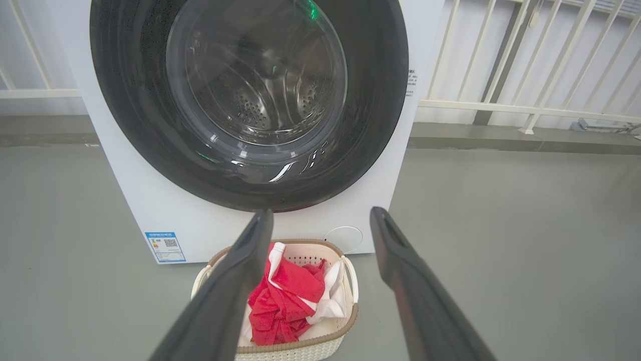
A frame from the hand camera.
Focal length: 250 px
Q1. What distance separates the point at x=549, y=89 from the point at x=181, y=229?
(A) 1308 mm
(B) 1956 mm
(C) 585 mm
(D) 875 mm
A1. (B)

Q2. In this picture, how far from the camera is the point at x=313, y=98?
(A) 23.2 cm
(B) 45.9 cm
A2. (B)

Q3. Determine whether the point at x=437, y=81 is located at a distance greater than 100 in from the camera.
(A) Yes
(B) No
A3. (B)

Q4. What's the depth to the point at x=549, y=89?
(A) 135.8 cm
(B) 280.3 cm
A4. (A)

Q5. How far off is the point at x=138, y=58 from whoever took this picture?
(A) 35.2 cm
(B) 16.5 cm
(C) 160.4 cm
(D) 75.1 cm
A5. (A)

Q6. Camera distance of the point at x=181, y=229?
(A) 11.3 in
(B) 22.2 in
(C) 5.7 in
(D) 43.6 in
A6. (B)

